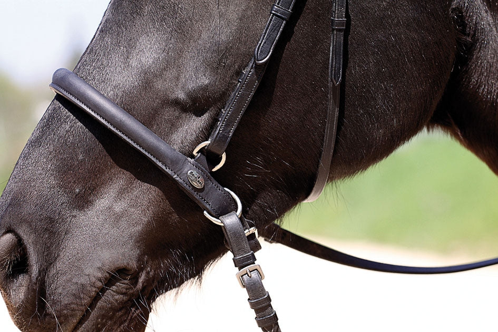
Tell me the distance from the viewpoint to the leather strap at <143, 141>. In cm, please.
It's roughly 63.1 cm from the lens.
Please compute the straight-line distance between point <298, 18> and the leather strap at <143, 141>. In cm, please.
It comes to 18.8 cm.
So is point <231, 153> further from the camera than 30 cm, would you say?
Yes
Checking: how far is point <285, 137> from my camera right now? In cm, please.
Approximately 67.2 cm.
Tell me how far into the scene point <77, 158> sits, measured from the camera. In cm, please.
Its depth is about 64.1 cm.
